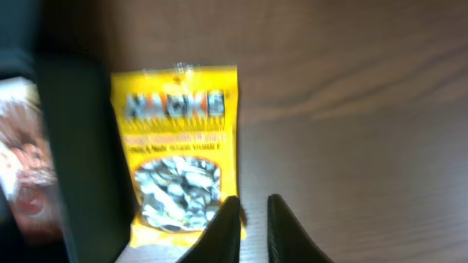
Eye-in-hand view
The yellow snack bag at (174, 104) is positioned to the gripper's left.
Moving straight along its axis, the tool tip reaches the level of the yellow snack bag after 14.3cm.
